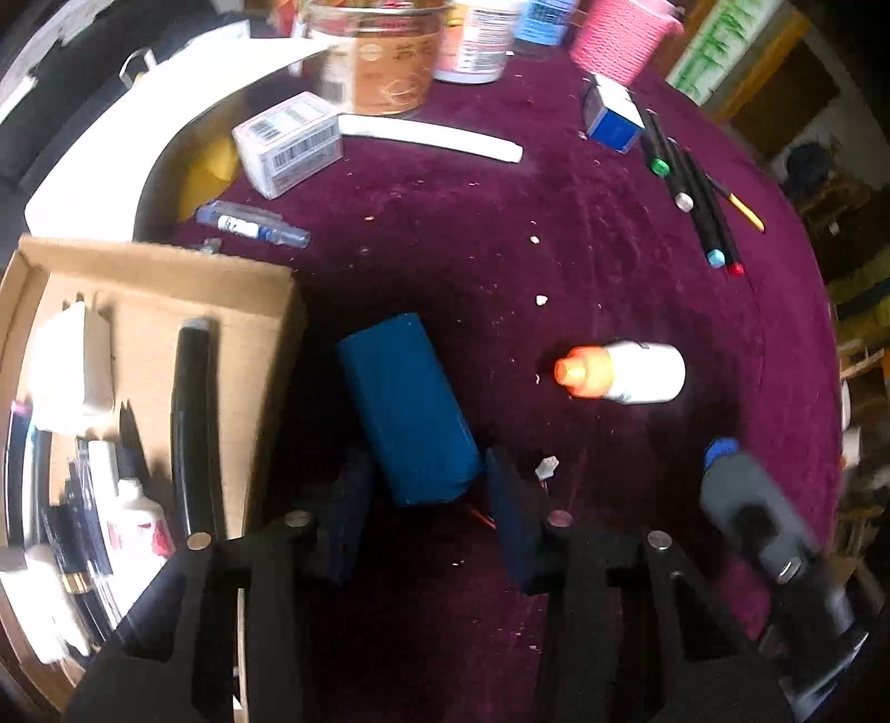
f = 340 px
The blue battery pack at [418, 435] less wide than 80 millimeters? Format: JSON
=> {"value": true}
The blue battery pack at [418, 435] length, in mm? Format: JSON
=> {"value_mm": 68}
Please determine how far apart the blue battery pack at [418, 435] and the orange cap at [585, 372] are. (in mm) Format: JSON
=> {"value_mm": 68}
